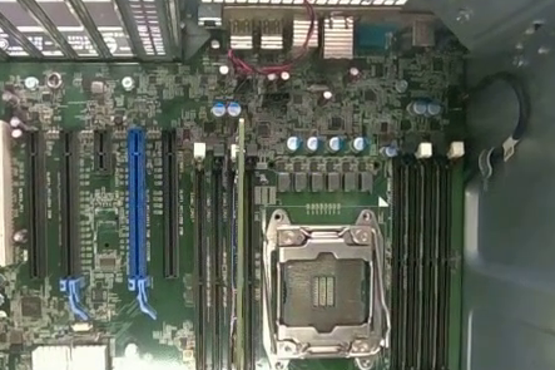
With the camera turning rightward, would whatever is at the centre of the current view leave the shot earlier or later than the motherboard at (169, 223)? Later
In photo terms, if a rope tied to the motherboard at (169, 223) is pulled rightwards, does the motherboard at (169, 223) move away from the centre or toward the centre? Toward the centre
